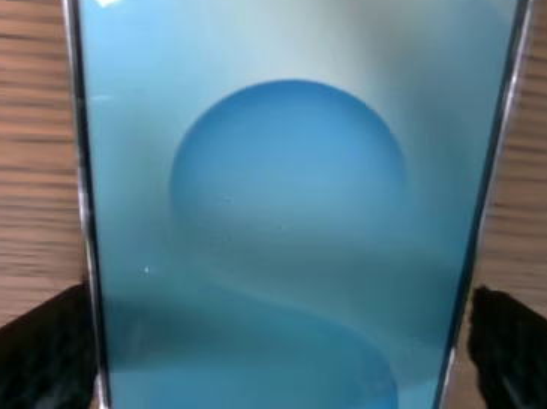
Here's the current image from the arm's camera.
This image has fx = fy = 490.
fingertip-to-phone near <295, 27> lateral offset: Right: 1 millimetre
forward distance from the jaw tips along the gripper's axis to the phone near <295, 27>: 8 millimetres
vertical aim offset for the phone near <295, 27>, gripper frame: Up: 54 millimetres
